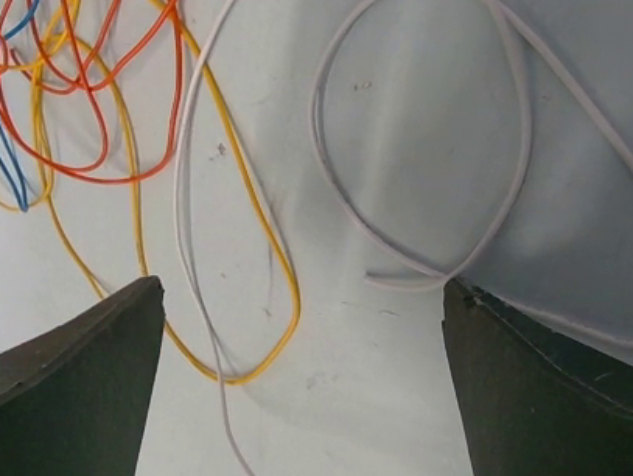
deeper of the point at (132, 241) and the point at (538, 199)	point at (132, 241)
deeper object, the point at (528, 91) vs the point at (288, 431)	point at (288, 431)
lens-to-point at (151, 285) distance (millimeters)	138
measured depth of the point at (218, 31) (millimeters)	176
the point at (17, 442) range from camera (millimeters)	75
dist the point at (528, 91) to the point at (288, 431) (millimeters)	147
